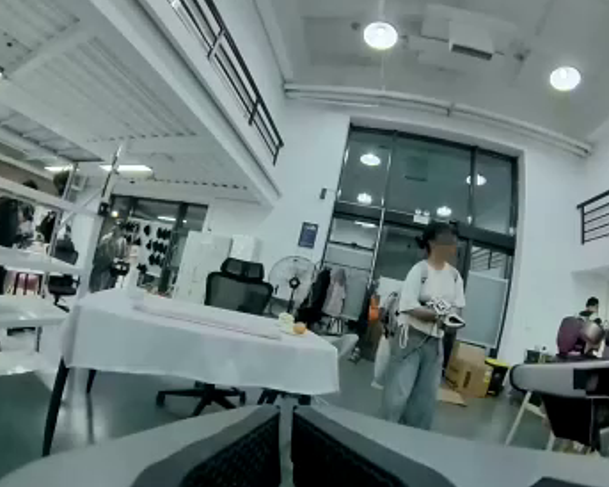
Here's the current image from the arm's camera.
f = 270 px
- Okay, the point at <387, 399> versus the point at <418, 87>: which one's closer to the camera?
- The point at <387, 399>
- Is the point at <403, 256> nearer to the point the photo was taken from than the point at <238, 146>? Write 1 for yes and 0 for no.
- 0
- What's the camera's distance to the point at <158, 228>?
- 5.38m
